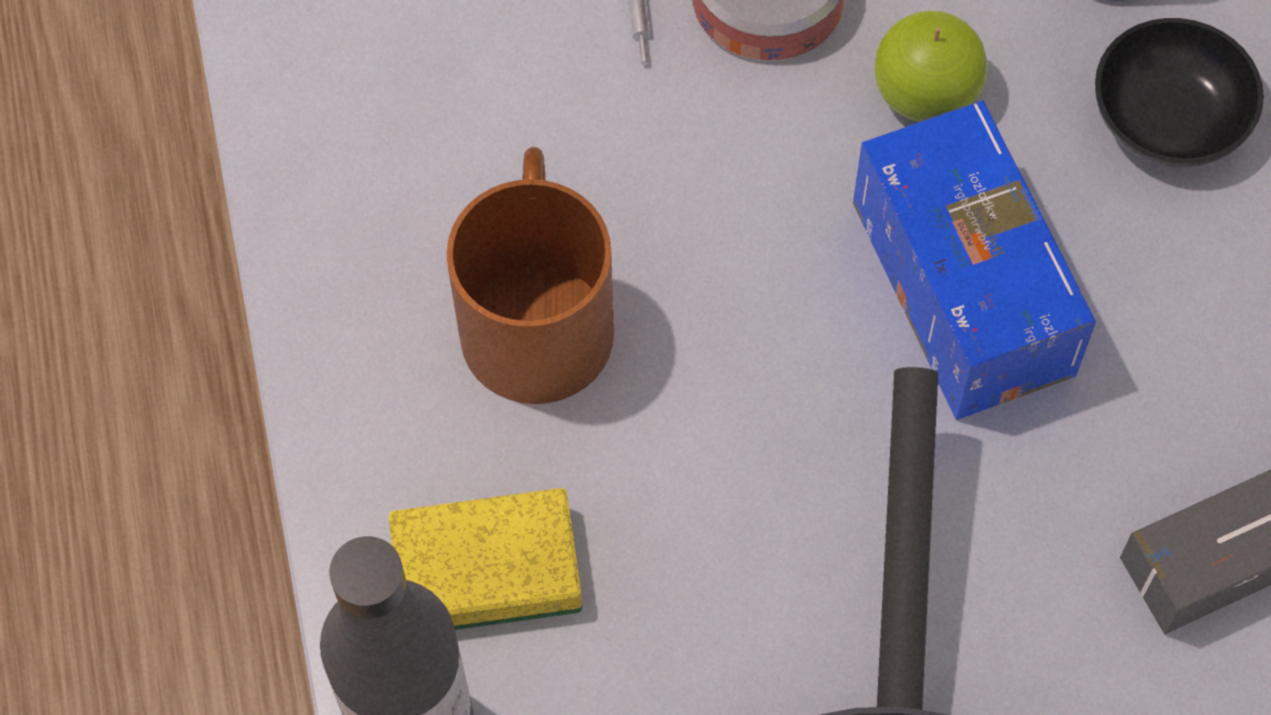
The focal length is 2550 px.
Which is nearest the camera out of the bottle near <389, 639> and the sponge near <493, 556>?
bottle
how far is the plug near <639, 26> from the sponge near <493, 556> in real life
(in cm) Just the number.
32
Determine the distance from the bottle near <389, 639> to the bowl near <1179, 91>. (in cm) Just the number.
57
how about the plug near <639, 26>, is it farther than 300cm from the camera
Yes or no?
no
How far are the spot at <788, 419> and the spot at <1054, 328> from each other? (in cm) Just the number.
15
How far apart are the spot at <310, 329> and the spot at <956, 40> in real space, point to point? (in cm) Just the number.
37
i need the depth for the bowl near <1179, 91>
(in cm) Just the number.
139
